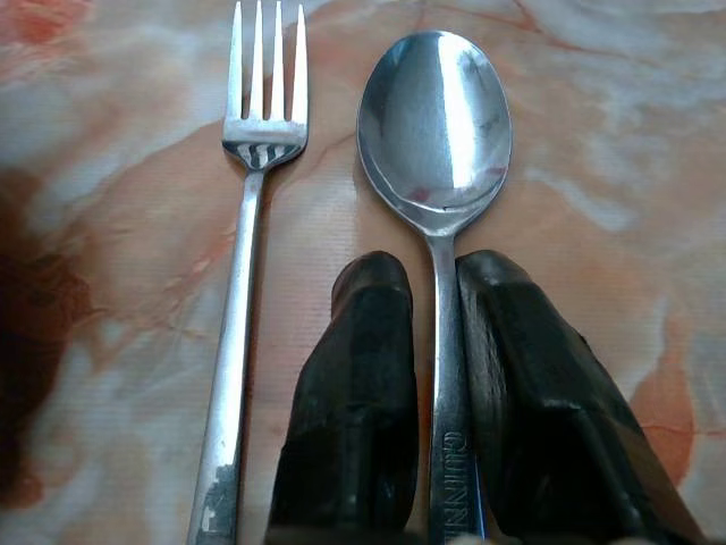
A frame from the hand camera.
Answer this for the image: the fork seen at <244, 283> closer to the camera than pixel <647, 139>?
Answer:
Yes.
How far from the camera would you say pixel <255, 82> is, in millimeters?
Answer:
137 millimeters, roughly.
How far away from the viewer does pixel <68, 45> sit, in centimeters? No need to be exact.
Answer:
Approximately 15 centimeters.
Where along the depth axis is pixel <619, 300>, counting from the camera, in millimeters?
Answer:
Pixel <619, 300> sits about 110 millimeters away.
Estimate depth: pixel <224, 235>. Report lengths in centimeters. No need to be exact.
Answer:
About 11 centimeters.
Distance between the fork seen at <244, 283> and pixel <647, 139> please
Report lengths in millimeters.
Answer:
It's about 131 millimeters.
